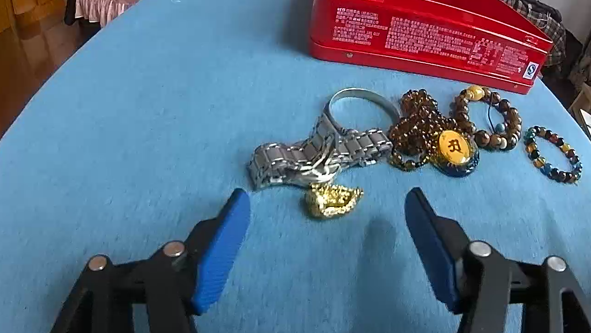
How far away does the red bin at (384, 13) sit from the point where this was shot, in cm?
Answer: 20.7 centimeters.
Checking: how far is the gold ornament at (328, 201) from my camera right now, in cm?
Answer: 12.5 centimeters.
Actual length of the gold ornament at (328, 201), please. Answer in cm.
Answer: 2.4 centimeters.
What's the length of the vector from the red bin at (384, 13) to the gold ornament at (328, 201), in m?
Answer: 0.152 meters.
